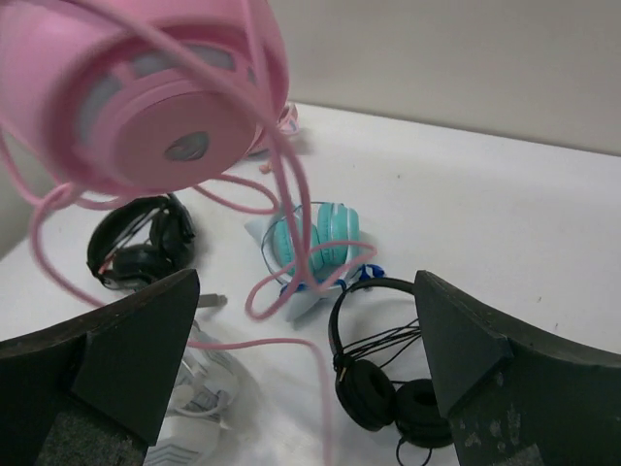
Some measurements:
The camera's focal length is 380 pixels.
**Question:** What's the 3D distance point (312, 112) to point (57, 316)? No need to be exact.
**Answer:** ~0.58 meters

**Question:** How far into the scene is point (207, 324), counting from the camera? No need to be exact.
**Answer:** ~0.52 meters

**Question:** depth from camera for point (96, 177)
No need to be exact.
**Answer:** ~0.15 meters

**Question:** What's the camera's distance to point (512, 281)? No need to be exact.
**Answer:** ~0.49 meters

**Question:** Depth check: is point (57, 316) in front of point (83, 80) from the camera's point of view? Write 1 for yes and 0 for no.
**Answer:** 0

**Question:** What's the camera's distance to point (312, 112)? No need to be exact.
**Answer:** ~0.79 meters

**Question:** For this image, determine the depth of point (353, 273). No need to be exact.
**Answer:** ~0.50 meters

